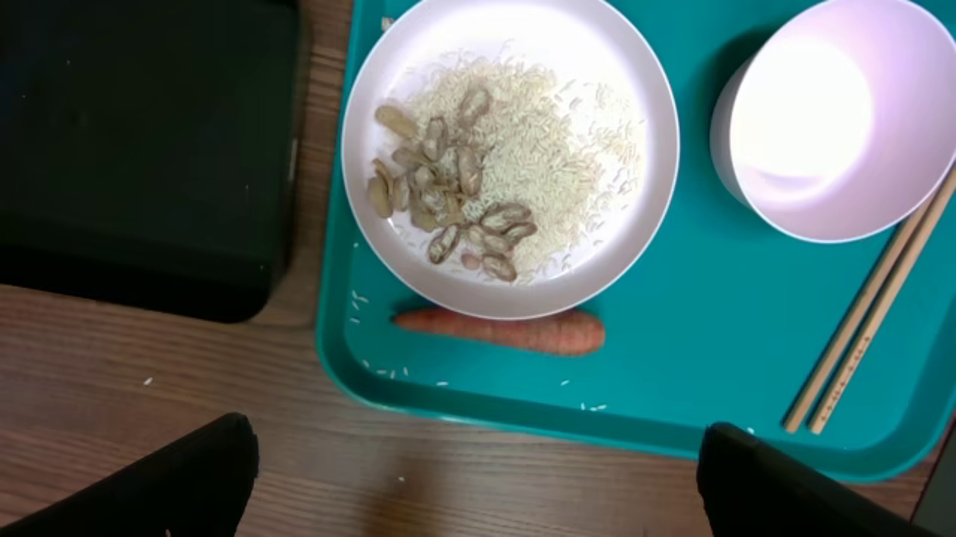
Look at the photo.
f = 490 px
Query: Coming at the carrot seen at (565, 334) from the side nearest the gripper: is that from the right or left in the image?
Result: Left
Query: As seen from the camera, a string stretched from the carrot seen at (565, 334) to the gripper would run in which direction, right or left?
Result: Left
